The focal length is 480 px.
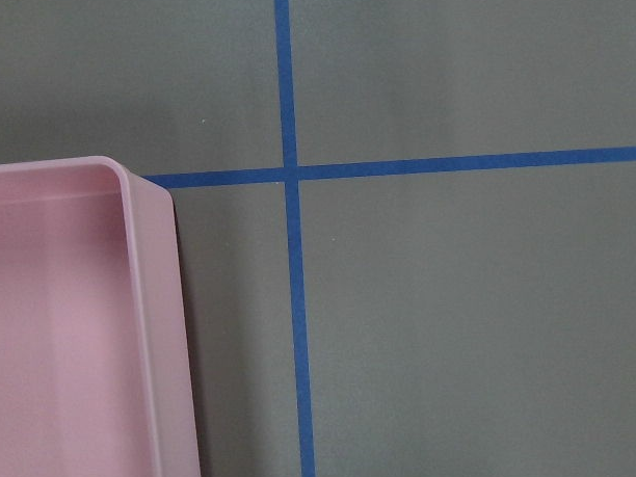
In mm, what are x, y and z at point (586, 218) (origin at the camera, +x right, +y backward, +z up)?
(196, -348, 14)

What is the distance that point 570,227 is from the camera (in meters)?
0.349

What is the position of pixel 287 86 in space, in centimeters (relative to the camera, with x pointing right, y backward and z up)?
(-2.2, -34.3, 10.9)

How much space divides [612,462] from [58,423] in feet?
1.350

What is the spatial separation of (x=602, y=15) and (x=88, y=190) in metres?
0.386

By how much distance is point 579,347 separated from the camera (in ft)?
1.160

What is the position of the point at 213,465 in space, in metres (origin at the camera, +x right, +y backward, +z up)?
(-0.077, -0.359, -0.168)

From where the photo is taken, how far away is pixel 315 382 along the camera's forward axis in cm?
35.6

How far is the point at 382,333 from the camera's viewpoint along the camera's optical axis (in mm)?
354

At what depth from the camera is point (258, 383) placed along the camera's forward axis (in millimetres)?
356

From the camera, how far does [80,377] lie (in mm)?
352

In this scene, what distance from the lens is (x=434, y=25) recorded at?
0.341m

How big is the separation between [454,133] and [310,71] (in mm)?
113

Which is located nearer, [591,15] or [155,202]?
[155,202]

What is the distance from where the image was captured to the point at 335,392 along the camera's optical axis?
0.356 meters

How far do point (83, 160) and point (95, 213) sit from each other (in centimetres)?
11.2

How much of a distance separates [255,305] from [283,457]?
0.116m

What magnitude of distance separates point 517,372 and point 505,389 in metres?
0.015

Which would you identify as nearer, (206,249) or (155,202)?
(155,202)

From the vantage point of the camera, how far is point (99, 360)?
13.83 inches

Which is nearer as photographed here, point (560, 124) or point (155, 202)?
point (155, 202)
